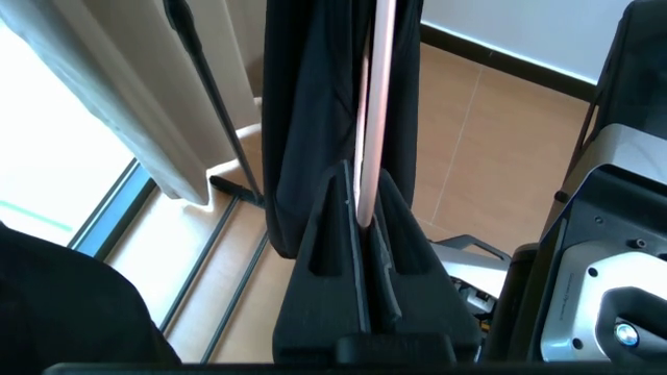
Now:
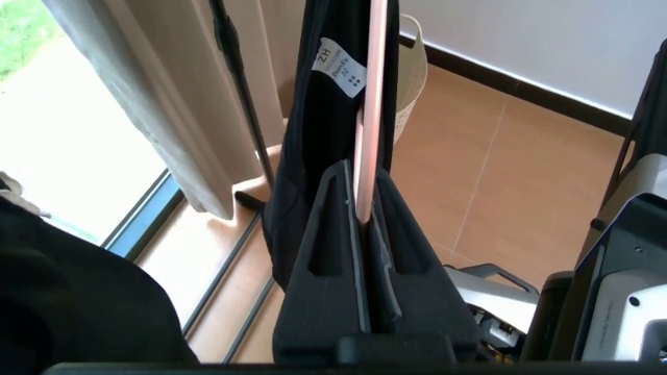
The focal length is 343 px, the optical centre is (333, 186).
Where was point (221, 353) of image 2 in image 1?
[206, 338]
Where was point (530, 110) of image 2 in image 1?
[504, 80]
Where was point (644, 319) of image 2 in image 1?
[602, 288]
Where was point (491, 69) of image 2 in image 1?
[464, 39]
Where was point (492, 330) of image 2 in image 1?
[469, 299]
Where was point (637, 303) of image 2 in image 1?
[595, 274]
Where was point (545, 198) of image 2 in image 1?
[518, 167]
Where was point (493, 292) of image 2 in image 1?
[470, 262]
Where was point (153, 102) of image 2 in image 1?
[110, 88]
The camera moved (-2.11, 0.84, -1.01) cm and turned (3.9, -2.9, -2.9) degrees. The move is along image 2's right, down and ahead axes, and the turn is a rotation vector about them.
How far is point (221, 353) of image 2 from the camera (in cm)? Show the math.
Match in image 1: (206, 338)
Lens distortion: small
With the camera's turn undone = (206, 338) rotated by (-3.9, 2.9, 2.9) degrees = (213, 357)
Disparity in x = 213 − 221 = -8 px, too small to triangulate
Depth by eye ≈ 104.2 cm
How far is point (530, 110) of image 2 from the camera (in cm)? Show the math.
Match in image 1: (504, 80)
Lens distortion: small
With the camera's turn undone = (504, 80) rotated by (-3.9, 2.9, 2.9) degrees = (528, 112)
Disparity in x = 528 − 530 = -2 px, too small to triangulate
Depth by eye ≈ 151.5 cm
